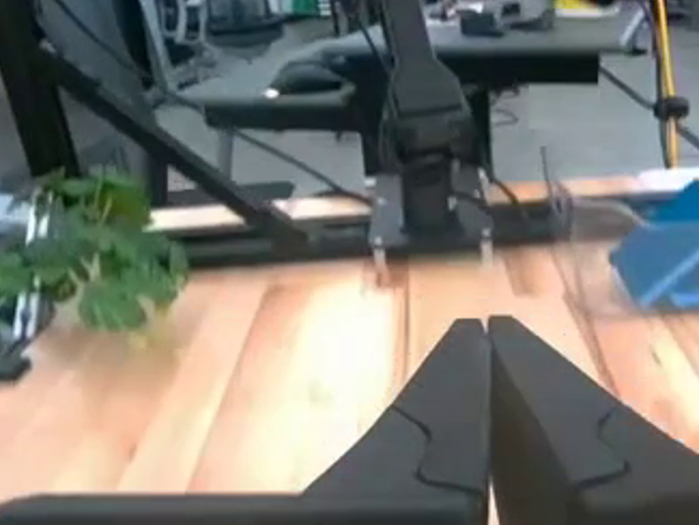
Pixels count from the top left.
The camera is separated from the spot at pixel (607, 235) by 1.9 feet.
Of the spot at pixel (528, 39) and the spot at pixel (276, 69), the one with the larger depth is the spot at pixel (276, 69).
In this image, the depth of the spot at pixel (209, 44) is roughly 18.1 feet.
The spot at pixel (351, 59) appears at a camera distance of 3.6 feet.
In this image, the depth of the spot at pixel (104, 5) is roughly 5.1 feet.
From the spot at pixel (276, 69) to the spot at pixel (528, 39) it is 1.9 feet.
